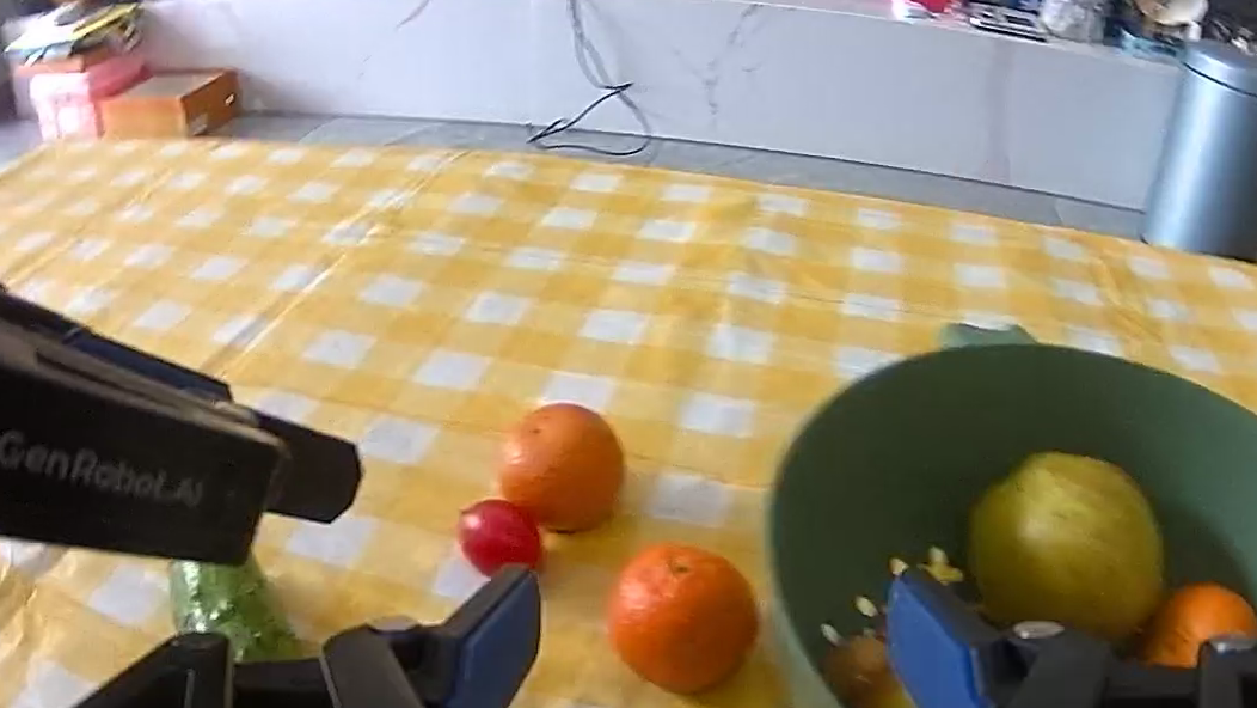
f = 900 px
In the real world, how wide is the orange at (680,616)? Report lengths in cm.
4.5 centimeters
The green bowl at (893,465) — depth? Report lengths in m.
0.288 meters
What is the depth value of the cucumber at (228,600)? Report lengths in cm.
23.6 centimeters
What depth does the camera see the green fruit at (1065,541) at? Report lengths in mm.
258 millimeters
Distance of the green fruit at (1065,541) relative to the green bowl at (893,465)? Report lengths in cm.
6.2 centimeters
